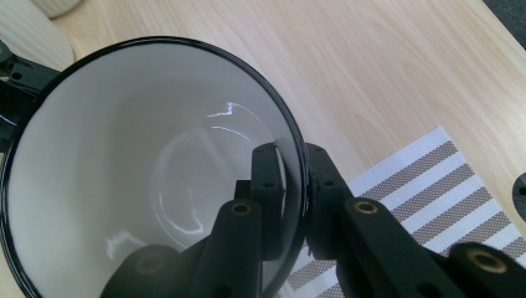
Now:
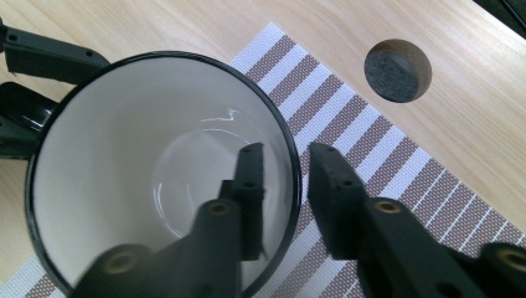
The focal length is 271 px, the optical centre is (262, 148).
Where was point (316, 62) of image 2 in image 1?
[472, 173]
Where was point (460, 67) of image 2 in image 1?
out of view
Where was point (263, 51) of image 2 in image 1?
[429, 149]
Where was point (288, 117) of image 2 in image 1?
[440, 212]
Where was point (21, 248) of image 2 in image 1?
hidden
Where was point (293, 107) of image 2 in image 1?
[446, 204]
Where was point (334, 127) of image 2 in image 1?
[478, 232]
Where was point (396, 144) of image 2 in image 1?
out of view
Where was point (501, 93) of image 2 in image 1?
out of view
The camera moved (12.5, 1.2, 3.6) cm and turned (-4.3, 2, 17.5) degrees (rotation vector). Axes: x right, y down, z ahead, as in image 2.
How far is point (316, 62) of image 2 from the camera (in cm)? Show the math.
Match in image 1: (472, 173)
Lens distortion: small
Corrected for the turn = (472, 173) rotated by (4.3, -2, -17.5) degrees = (453, 91)
Disparity in x = 453 − 316 = 137 px
Pixels from centre = 453 − 262 = 191 px
Depth = (focal length × move right − pixels from centre × move ahead) ÷ disparity = (271 × 12.5 − 191 × 3.6) ÷ 137 = (3387.5 − 687.6) ÷ 137 = 2699.9 ÷ 137 = 19.7 cm
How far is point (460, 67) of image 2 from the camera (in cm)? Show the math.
Match in image 1: out of view, so can't triangulate
Depth ≈ 19.7 cm
